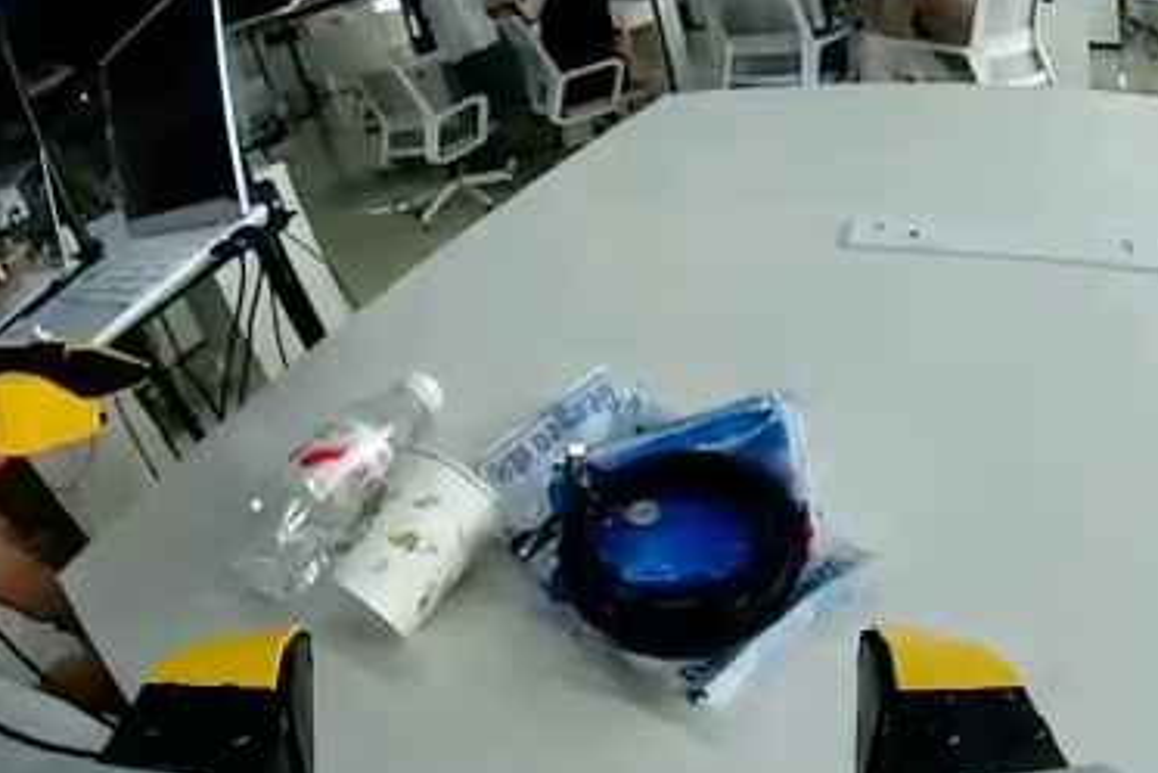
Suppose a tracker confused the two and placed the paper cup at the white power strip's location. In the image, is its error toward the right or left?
right

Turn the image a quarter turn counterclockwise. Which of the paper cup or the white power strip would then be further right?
the paper cup

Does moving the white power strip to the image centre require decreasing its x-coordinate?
yes

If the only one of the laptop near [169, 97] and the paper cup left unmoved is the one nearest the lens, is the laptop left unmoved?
no

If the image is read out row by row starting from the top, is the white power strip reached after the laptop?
yes

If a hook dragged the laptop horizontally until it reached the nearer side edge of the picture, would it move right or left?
left

